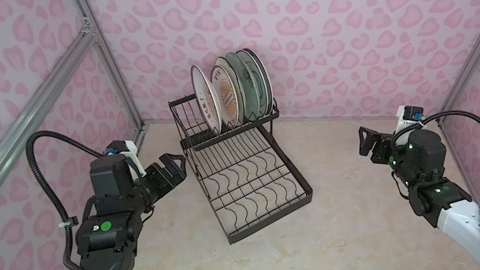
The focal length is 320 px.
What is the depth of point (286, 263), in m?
0.884
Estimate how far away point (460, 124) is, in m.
1.174
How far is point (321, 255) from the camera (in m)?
0.904
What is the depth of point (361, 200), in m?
1.015
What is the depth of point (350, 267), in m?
0.874
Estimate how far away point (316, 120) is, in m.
1.228
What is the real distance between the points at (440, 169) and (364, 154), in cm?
18.0
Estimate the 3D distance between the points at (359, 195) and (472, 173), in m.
0.430
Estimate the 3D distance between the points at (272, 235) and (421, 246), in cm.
42.7
